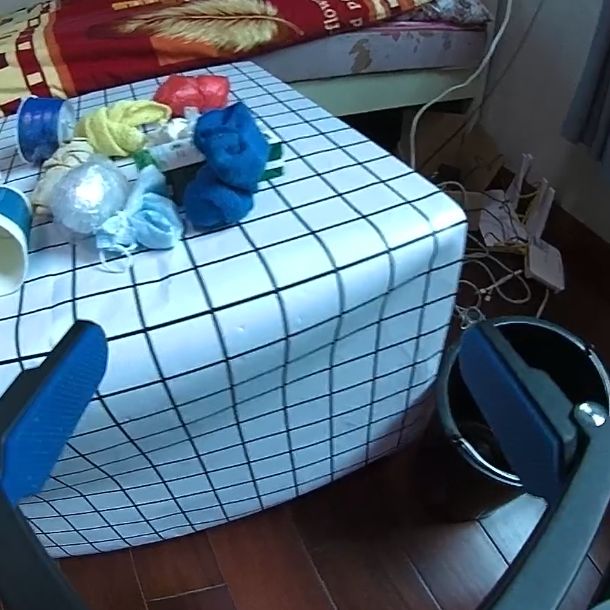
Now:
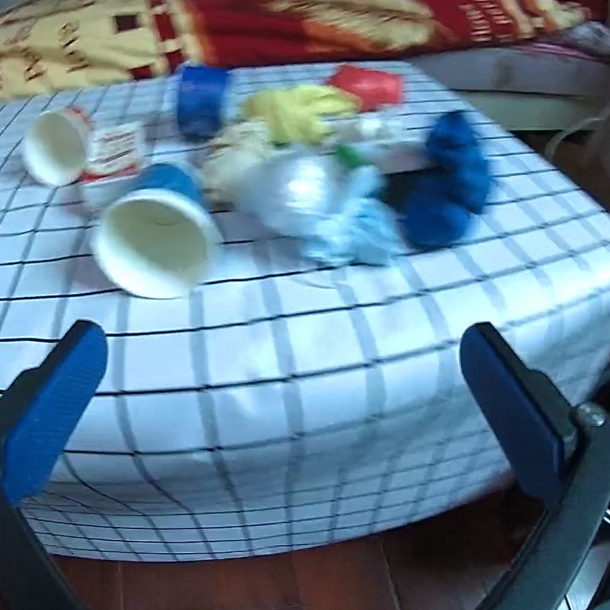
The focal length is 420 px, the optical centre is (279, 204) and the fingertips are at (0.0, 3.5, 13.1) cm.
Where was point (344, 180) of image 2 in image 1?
[136, 181]
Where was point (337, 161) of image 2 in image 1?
[137, 165]
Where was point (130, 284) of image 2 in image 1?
out of view
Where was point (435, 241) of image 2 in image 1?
[213, 222]
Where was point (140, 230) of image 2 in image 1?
out of view
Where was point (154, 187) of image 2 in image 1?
out of view
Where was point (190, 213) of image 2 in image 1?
[4, 224]
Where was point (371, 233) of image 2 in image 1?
[153, 223]
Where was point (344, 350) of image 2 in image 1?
[120, 321]
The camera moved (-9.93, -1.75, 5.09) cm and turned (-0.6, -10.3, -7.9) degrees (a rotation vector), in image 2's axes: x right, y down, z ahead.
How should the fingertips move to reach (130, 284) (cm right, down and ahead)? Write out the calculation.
In image 1: out of view, so can't triangulate
Depth ≈ 23.9 cm
Right of the camera ≈ -9.0 cm
Down from the camera ≈ 4.8 cm
From the fingertips = (right, down, depth) − fingertips = (-9.0, 4.8, 23.9) − (0.0, 3.5, 13.1) = (-9.0, 1.3, 10.8) cm
Between the fingers? no
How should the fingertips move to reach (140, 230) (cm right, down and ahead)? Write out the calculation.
In image 1: out of view, so can't triangulate
Depth ≈ 23.6 cm
Right of the camera ≈ -8.1 cm
Down from the camera ≈ 1.5 cm
From the fingertips = (right, down, depth) − fingertips = (-8.1, 1.5, 23.6) − (0.0, 3.5, 13.1) = (-8.1, -2.0, 10.5) cm
Between the fingers? no
